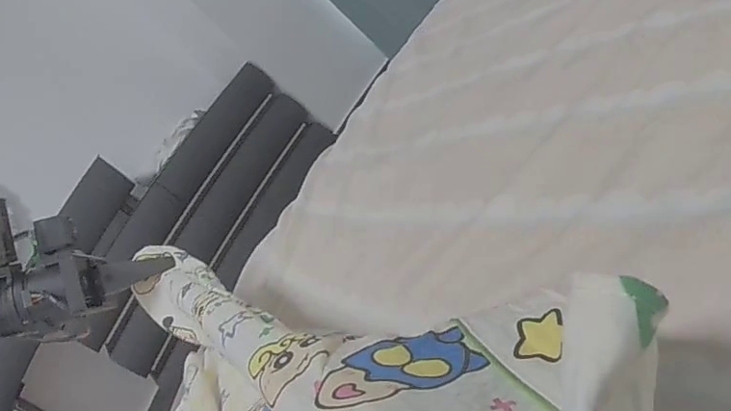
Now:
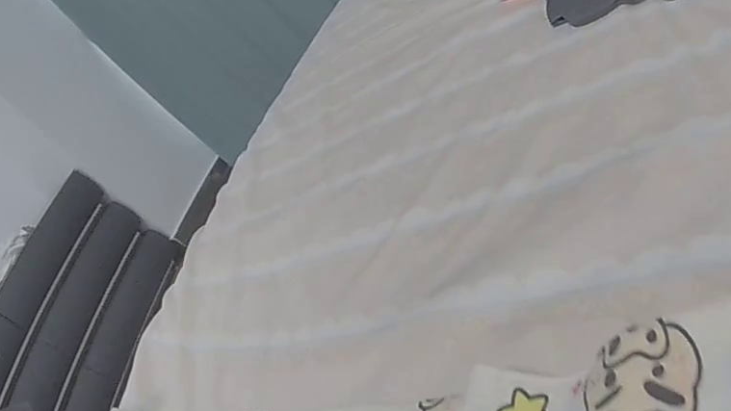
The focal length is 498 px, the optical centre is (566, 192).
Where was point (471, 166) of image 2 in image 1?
[576, 157]
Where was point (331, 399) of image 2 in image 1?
hidden
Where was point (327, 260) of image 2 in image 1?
[412, 228]
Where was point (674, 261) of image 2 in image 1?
out of view
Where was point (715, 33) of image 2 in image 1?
out of view
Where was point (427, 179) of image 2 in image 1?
[527, 159]
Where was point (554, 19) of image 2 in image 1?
out of view
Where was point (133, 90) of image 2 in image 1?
out of view
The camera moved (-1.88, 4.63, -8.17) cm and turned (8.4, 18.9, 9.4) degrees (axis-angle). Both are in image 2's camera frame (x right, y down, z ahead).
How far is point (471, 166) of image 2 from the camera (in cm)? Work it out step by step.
In image 1: (576, 157)
Lens distortion: small
Corrected for the turn = (576, 157) rotated by (-8.4, -18.9, -9.4) degrees = (407, 243)
Disparity in y = 243 - 166 = 77 px
Pixels from centre = 243 - 192 = 51 px
Depth = (focal length * move down - pixels from centre * move ahead) / disparity = (498 * 4.63 - 51 * (-8.17)) / 77 = (2305.74 - (-416.67)) / 77 = 2722.41 / 77 = 35.4 cm
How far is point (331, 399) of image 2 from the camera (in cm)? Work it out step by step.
In image 1: hidden, so can't triangulate
Depth by eye: about 27.2 cm
